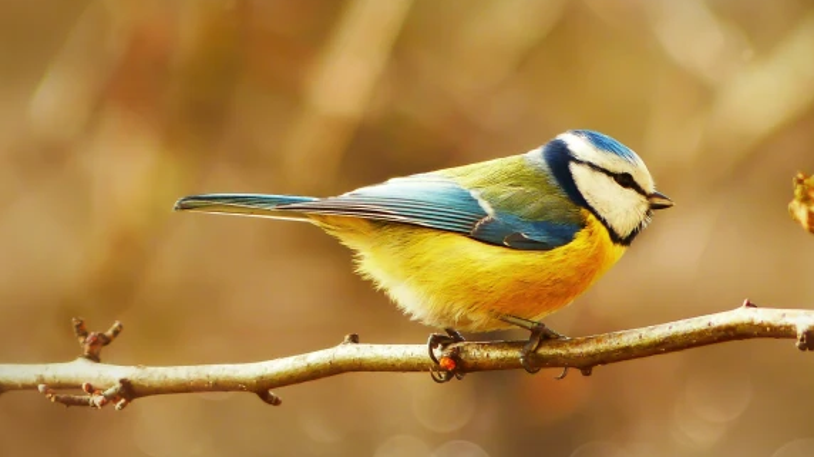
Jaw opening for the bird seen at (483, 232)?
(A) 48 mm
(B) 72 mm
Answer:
A
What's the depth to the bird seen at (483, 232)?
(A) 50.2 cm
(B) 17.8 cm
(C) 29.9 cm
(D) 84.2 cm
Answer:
C
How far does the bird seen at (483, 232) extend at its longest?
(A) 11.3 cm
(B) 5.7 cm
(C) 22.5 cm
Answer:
A
